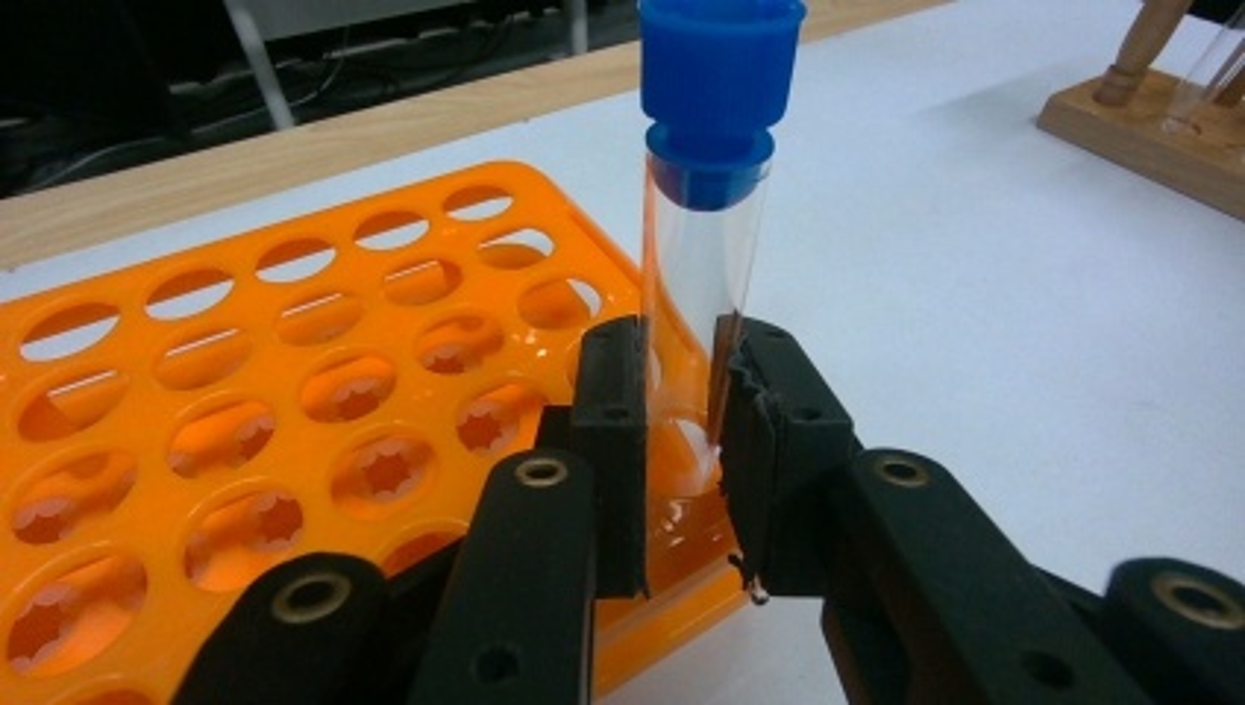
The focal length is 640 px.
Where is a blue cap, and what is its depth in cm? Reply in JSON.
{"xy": [714, 42], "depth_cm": 5.5}
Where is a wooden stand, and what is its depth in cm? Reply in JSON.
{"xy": [1196, 163], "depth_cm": 24.4}
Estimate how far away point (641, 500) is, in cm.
7.8
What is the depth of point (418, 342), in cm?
12.8
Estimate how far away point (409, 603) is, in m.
0.066
